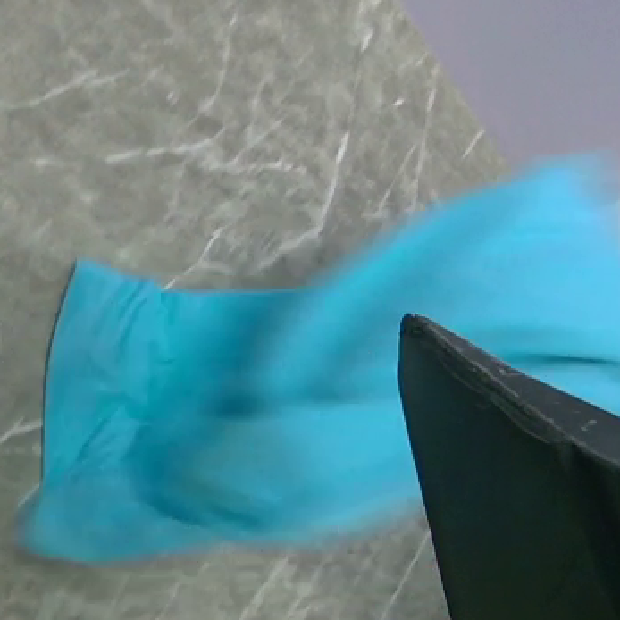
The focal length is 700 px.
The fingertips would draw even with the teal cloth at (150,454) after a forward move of 6.7 centimeters.
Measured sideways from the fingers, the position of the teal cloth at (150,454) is 3.3 centimeters left.
